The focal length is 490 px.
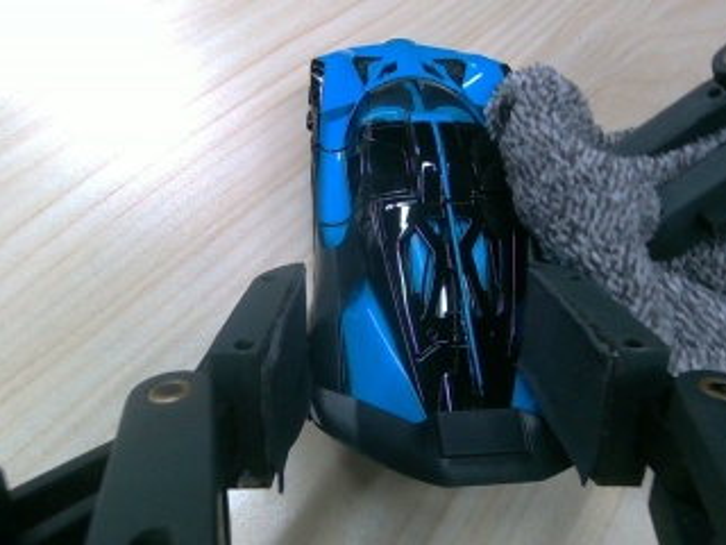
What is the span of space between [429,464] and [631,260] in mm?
67

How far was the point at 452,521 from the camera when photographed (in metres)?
0.114

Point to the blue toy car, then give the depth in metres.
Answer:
(411,228), 0.101 metres

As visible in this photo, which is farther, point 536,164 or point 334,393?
point 536,164

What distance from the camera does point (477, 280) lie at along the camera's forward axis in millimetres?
97

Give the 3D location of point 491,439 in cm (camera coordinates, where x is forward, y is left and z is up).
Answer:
(8.3, -2.2, -2.8)

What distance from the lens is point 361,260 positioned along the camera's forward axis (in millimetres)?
100

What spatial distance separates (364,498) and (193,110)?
0.471 feet

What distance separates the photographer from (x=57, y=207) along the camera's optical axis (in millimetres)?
156

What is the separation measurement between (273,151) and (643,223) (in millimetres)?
117

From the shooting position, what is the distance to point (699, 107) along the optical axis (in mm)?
121

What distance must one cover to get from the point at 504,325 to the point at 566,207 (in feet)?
0.112

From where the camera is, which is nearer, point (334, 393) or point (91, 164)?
point (334, 393)

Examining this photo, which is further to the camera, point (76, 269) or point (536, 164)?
point (76, 269)

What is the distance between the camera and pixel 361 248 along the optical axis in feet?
0.331

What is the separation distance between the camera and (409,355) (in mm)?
91

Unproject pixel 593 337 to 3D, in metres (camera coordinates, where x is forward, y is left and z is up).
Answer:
(0.071, -0.033, -0.009)

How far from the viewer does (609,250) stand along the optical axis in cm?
10.9
